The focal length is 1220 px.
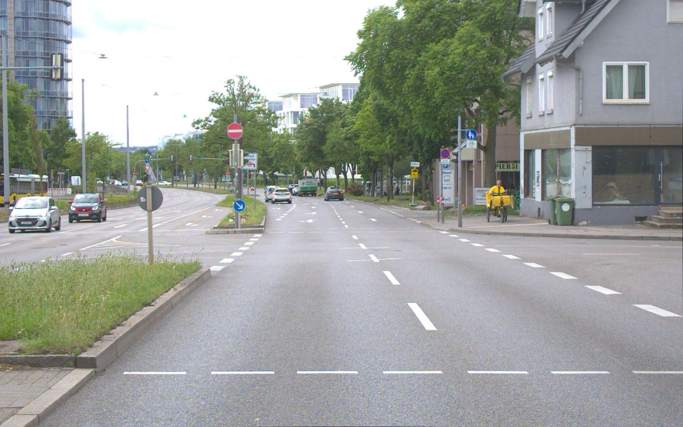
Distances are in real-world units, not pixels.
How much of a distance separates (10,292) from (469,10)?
162ft

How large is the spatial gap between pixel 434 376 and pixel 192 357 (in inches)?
92.9

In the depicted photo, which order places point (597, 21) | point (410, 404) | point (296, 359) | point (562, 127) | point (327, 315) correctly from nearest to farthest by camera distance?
point (410, 404)
point (296, 359)
point (327, 315)
point (597, 21)
point (562, 127)

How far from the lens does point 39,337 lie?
10704 mm

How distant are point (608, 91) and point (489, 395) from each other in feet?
118

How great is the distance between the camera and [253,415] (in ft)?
27.5

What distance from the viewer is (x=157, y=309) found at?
1364 centimetres

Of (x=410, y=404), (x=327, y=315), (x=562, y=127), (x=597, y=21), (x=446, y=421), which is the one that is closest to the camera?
(x=446, y=421)

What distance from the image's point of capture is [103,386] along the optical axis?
935cm

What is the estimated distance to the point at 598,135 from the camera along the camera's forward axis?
43.6m

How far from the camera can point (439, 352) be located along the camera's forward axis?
1139cm

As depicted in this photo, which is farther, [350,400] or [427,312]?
[427,312]

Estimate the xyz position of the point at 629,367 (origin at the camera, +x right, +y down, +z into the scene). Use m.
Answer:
(2.51, 1.36, 10.55)

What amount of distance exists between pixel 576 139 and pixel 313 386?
121ft

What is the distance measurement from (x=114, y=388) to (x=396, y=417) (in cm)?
233

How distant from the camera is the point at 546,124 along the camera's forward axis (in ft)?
168

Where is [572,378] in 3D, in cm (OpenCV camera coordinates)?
(191, 138, 999)

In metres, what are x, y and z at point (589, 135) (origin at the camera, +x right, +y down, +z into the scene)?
(8.96, -2.62, 43.53)

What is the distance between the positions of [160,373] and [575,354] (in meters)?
3.97

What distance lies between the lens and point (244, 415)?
8.33m

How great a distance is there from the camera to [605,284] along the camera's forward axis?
64.6 ft

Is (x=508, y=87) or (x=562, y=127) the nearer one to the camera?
(x=562, y=127)

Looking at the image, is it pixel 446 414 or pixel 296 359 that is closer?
pixel 446 414
